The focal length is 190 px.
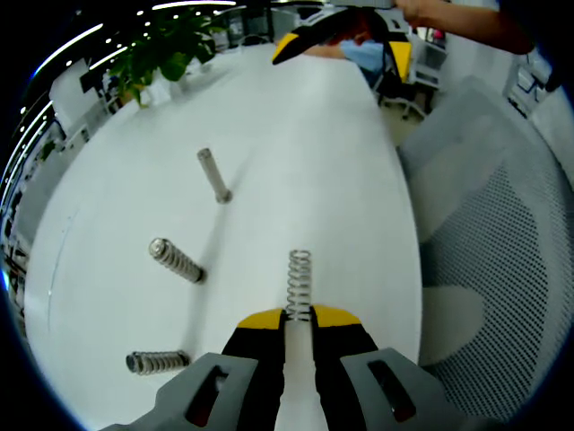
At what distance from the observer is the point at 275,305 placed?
0.413 ft

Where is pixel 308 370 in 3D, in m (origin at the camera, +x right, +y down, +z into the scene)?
(0.009, 0.103, 0.100)

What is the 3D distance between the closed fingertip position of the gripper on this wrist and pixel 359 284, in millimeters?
49

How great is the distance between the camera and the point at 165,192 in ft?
0.620

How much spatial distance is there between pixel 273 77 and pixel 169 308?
518 millimetres

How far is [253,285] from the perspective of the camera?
13.5cm

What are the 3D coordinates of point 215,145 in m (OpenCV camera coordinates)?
(-0.106, -0.099, 0.229)

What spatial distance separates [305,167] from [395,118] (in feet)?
6.962

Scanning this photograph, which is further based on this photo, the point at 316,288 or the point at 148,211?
the point at 148,211

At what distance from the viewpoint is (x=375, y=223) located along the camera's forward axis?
0.159 meters

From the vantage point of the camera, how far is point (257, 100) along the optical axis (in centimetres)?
30.6

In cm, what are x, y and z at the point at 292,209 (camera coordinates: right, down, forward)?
(-0.1, -0.9, 16.9)

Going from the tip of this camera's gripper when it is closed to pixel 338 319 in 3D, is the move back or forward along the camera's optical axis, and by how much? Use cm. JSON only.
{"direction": "back", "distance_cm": 2.9}

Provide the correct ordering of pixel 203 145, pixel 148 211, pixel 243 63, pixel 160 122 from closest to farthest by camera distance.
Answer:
pixel 148 211
pixel 203 145
pixel 160 122
pixel 243 63

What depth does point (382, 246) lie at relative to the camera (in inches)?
5.80

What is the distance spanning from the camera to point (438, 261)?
0.147 meters

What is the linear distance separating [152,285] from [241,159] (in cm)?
16.6

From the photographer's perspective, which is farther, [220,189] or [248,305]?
[220,189]

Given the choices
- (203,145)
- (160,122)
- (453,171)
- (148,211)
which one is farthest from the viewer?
(160,122)

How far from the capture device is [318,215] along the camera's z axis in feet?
0.544

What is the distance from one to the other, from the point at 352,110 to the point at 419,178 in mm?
163

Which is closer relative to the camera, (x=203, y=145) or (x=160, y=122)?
(x=203, y=145)

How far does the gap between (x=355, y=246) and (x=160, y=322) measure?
0.590 ft

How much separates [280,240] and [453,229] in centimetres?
17.1

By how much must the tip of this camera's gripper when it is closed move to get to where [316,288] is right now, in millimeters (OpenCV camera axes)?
(12, -8, 17)

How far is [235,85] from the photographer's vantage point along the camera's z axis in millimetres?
376

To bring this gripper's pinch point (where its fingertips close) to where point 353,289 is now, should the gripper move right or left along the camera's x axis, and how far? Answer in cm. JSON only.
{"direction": "right", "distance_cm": 4.1}
